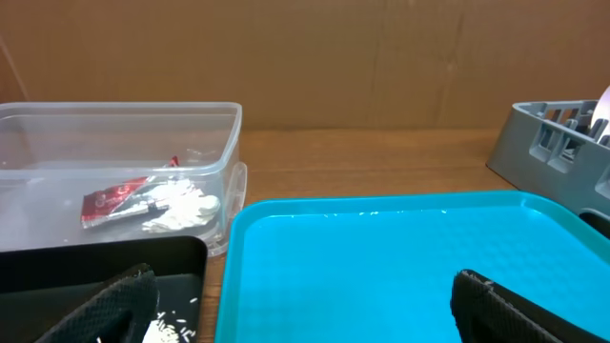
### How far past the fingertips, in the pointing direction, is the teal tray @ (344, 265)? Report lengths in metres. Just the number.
0.171

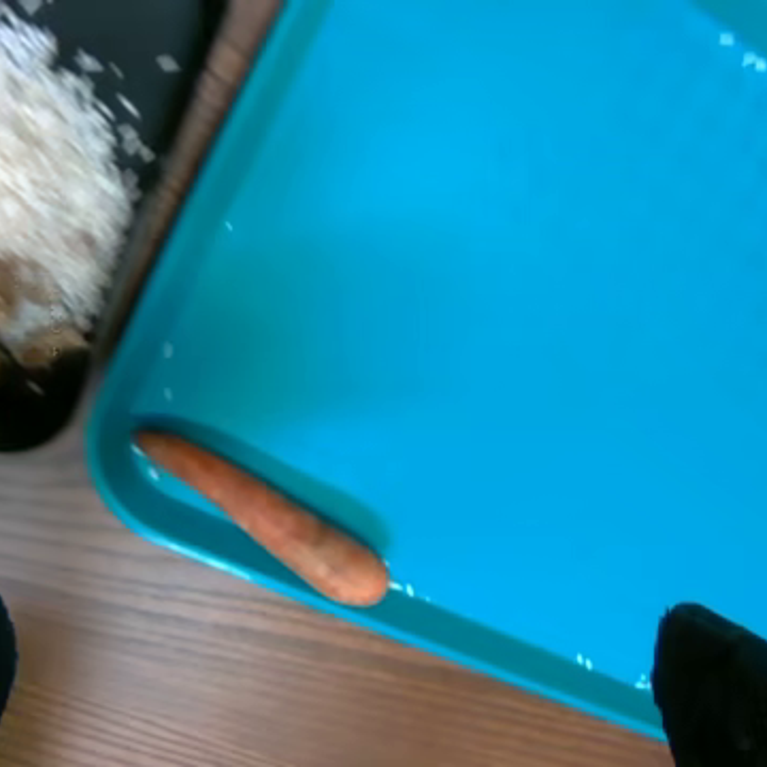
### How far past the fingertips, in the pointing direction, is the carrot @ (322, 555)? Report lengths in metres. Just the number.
0.153

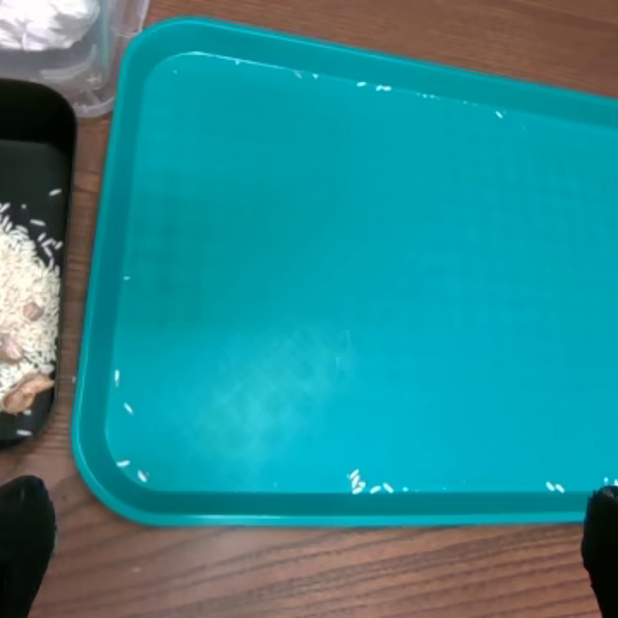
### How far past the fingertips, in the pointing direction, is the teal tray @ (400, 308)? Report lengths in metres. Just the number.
0.238

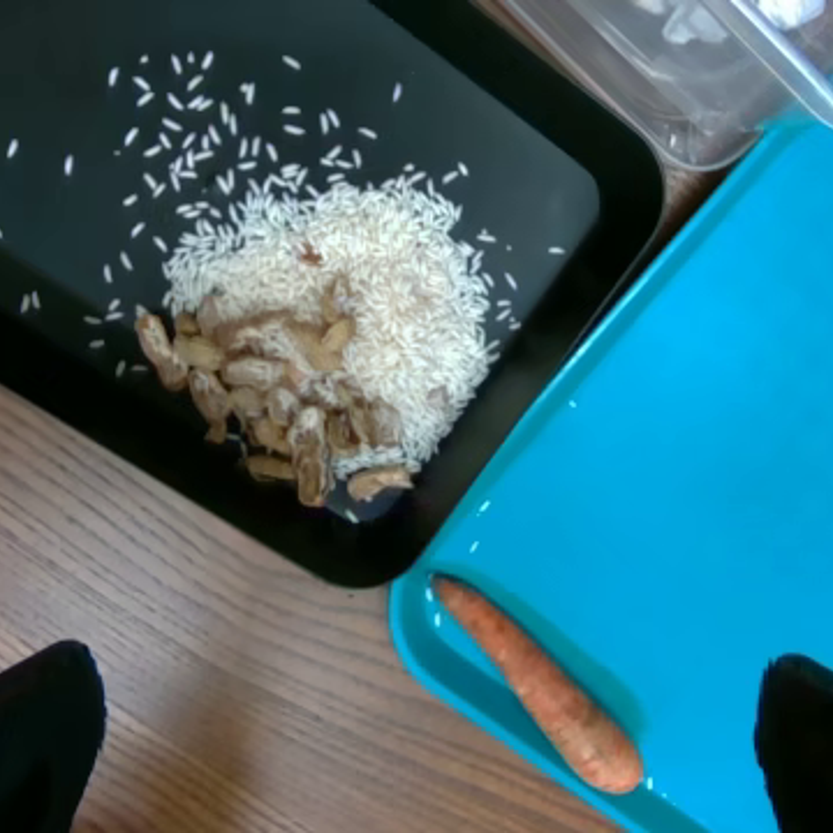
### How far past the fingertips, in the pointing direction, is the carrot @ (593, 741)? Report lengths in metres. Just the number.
0.146

